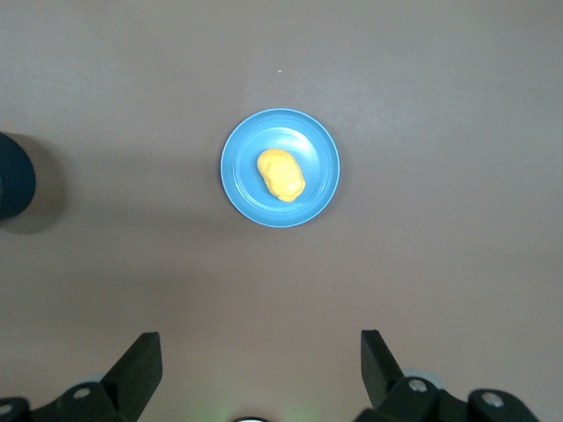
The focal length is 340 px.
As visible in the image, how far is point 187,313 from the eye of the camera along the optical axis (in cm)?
64.8

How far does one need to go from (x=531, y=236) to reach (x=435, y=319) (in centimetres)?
22.9

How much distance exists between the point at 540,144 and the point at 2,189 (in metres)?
0.870

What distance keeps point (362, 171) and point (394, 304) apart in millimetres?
260

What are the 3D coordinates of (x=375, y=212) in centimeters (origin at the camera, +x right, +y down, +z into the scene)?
(16.1, 0.0, 60.0)

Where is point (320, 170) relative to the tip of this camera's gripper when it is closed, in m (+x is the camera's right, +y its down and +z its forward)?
(0.073, -0.131, 0.411)

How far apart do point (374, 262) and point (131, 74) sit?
526mm

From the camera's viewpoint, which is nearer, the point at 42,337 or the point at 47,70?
the point at 47,70

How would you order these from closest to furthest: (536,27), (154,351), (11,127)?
(154,351), (536,27), (11,127)

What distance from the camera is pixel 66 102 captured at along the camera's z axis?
1.846ft

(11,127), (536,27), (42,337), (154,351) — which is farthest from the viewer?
(42,337)

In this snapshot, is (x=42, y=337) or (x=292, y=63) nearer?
(x=292, y=63)

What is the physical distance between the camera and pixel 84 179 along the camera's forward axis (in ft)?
1.942

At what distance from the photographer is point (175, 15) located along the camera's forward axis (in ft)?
1.743

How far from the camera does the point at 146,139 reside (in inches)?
22.65

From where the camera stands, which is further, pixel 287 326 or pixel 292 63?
pixel 287 326

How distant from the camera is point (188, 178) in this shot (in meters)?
0.590

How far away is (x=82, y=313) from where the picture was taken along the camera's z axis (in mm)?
650

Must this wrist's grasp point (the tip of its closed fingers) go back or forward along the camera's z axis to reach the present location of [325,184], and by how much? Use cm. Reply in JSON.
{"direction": "forward", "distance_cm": 41.1}

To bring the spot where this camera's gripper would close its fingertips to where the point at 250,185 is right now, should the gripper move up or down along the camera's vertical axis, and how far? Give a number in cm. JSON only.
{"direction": "up", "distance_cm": 10.6}

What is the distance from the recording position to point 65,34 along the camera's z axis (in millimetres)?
539

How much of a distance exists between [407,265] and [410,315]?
103 mm

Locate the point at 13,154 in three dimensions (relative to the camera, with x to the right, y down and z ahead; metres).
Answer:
(-0.442, -0.095, 0.552)

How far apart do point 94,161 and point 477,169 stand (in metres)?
0.660

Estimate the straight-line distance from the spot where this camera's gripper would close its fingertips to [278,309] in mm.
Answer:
496

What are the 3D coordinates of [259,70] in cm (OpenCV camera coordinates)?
(-3.8, -22.9, 54.9)

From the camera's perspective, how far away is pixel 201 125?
1.868ft
